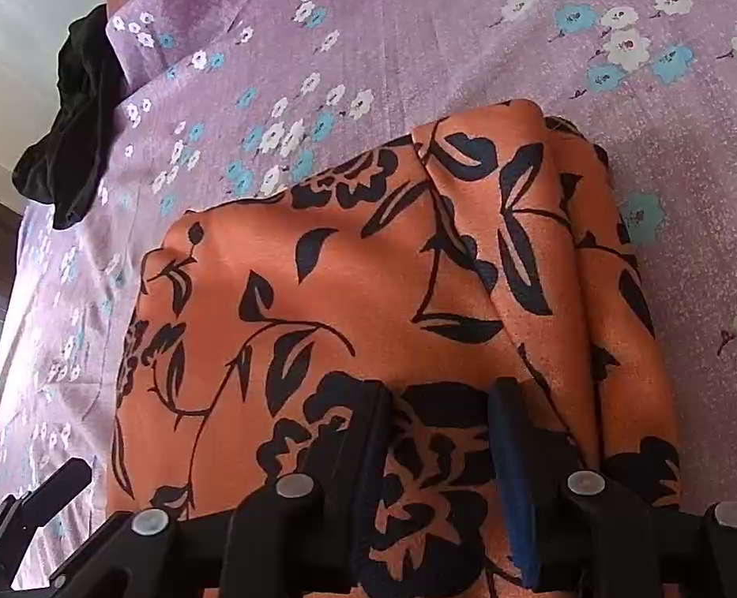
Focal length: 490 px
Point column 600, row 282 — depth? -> 113 millimetres
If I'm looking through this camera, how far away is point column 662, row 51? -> 157 millimetres
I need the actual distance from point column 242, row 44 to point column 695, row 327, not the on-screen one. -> 465 millimetres
